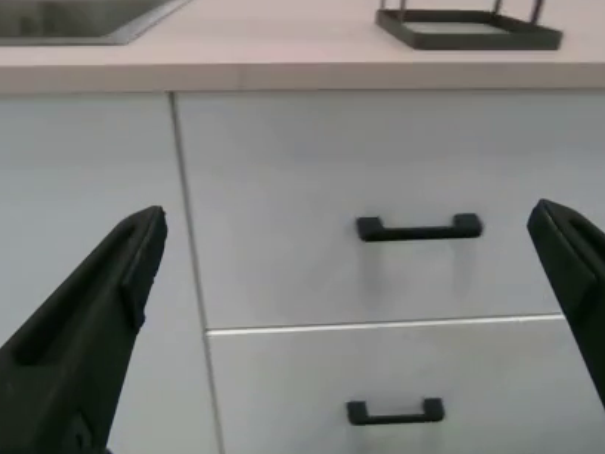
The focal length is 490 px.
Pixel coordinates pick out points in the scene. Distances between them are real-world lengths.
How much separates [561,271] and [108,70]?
0.952ft

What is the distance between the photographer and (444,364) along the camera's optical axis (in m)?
0.478

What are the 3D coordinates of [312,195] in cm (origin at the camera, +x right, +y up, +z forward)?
(0.8, 2.4, 38.2)

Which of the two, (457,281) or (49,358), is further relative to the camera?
(457,281)

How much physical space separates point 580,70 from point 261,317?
1.045 feet

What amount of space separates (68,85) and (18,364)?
0.277 metres

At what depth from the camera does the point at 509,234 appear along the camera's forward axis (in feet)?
1.348

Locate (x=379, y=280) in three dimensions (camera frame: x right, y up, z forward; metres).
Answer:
(0.068, -0.048, 0.431)

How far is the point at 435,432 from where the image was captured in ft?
1.769

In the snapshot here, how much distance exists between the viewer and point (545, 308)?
0.456 metres

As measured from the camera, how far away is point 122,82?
31.4cm

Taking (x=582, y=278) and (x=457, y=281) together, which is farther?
(x=457, y=281)

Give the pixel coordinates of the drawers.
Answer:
[419,153]

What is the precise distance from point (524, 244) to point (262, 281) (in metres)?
0.230

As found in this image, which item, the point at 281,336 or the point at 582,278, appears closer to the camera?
the point at 582,278

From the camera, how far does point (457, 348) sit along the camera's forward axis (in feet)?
1.539

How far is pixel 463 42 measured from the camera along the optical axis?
35.7 centimetres

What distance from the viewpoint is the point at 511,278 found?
43.4 centimetres
